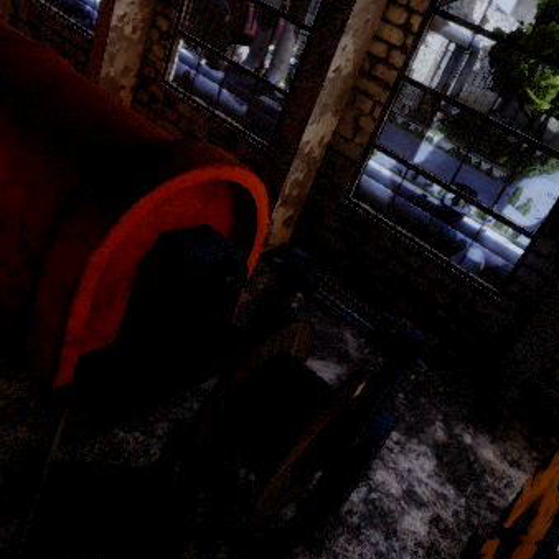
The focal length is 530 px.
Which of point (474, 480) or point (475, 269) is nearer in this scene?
point (474, 480)

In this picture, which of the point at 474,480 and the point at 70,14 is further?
the point at 70,14

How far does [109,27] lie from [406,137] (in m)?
18.0

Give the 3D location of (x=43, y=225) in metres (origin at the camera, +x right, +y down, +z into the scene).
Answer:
(-2.07, -0.51, 5.03)

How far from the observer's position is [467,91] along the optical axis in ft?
121

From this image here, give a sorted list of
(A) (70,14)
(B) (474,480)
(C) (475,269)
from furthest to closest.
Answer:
(A) (70,14), (C) (475,269), (B) (474,480)

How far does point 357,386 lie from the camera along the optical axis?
434cm

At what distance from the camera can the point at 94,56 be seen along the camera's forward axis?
9951 millimetres

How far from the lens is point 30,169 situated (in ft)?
16.9

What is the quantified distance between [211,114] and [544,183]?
25680mm

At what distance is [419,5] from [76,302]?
5.84 m

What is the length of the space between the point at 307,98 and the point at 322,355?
3.63 m

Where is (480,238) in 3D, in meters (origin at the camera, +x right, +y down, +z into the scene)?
(4.55, -0.94, 11.29)

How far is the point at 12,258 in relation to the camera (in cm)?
543

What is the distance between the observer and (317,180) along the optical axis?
8.57m

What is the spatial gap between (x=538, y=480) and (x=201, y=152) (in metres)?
4.18

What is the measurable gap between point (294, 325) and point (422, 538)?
258 cm

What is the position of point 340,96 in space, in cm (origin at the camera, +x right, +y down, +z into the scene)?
(96, -277, 774)

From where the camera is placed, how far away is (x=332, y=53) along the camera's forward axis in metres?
7.05

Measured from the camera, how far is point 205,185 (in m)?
5.45

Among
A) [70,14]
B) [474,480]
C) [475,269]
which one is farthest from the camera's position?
[70,14]

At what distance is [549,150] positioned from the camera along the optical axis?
6.36 metres
